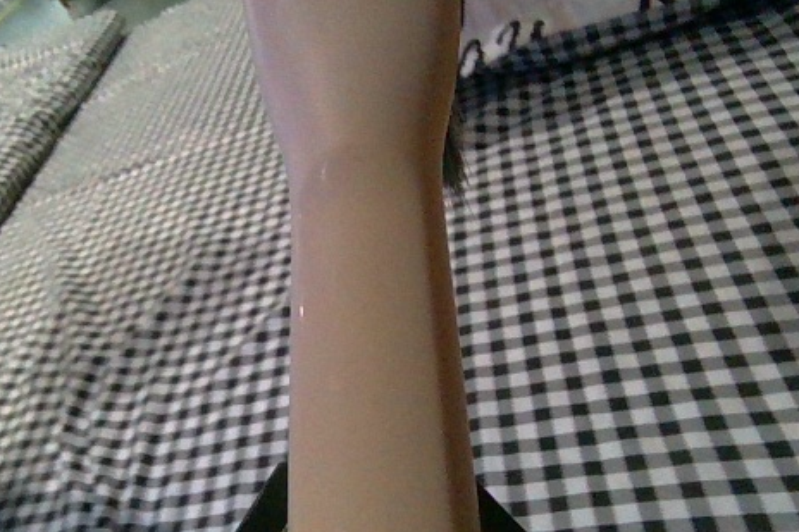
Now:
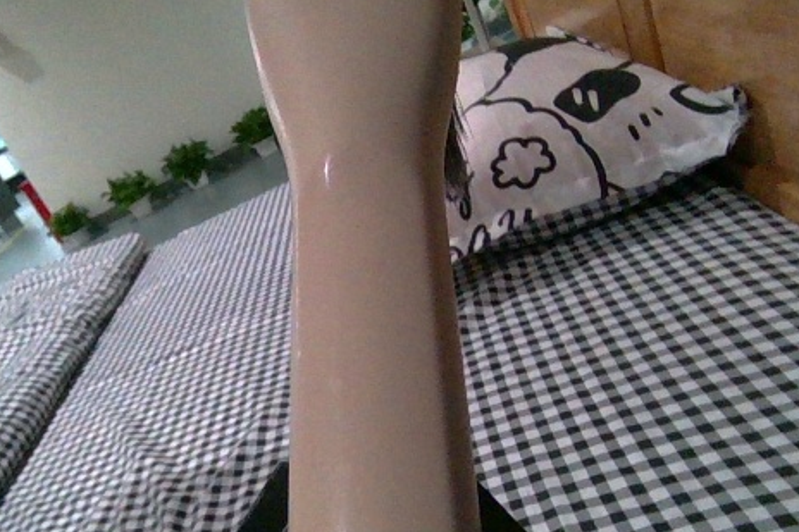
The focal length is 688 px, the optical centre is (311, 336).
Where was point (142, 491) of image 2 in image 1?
[58, 342]
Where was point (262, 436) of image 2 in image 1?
[190, 291]
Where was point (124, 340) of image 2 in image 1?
[81, 146]
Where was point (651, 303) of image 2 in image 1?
[670, 172]
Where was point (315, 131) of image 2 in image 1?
moved
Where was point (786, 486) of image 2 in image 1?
[771, 472]
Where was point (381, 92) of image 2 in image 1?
moved
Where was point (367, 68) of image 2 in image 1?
moved
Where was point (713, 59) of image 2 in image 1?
out of view
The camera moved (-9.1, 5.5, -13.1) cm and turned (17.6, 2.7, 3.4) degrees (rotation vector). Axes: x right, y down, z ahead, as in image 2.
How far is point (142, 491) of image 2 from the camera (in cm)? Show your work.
Match in image 1: (58, 342)
Lens distortion: small
Without the rotation = (58, 342) rotated by (-17.6, -2.7, -3.4) degrees = (12, 581)
Parallax in x = 12 - 142 = -130 px
Pixels from centre = 12 - 311 = -299 px
Depth = (focal length × move right - pixels from centre × move ahead) / parallax = (688 × (-9.1) - (-299) × (-13.1)) / (-130) = (-6260.8 - 3916.9) / (-130) = -10177.7 / (-130) = 78.3 cm
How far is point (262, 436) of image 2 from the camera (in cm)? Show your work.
Match in image 1: (190, 291)
Lens distortion: small
Without the rotation = (190, 291) rotated by (-17.6, -2.7, -3.4) degrees = (156, 515)
Parallax in x = 156 - 262 = -106 px
Pixels from centre = 156 - 311 = -155 px
Depth = (focal length × move right - pixels from centre × move ahead) / parallax = (688 × (-9.1) - (-155) × (-13.1)) / (-106) = (-6260.8 - 2030.5) / (-106) = -8291.3 / (-106) = 78.2 cm
